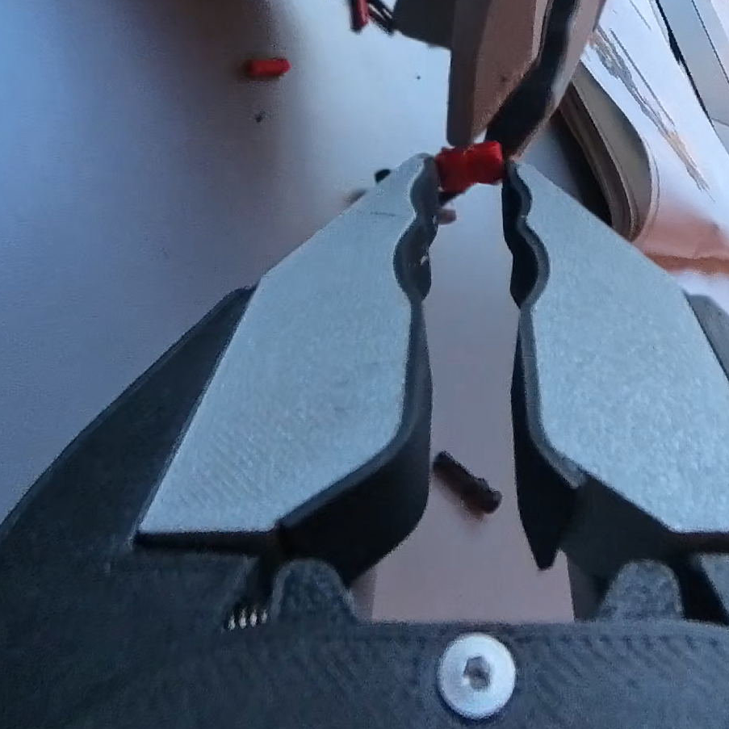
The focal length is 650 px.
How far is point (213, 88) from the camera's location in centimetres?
19.6

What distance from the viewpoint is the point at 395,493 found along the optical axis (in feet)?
0.249

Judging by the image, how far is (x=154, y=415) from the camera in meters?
0.084

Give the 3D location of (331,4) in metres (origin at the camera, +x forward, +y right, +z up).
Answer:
(0.235, -0.013, 0.140)

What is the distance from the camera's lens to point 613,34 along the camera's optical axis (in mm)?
370

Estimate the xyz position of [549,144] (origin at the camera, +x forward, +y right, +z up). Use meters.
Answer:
(0.300, 0.093, 0.110)

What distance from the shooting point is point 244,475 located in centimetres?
7.6

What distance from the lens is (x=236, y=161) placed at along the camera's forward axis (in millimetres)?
194

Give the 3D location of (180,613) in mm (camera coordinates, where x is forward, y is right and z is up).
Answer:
(66, -15, -20)

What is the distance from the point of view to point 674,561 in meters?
0.064

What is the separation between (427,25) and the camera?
0.177 m

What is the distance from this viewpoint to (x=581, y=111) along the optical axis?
0.970ft
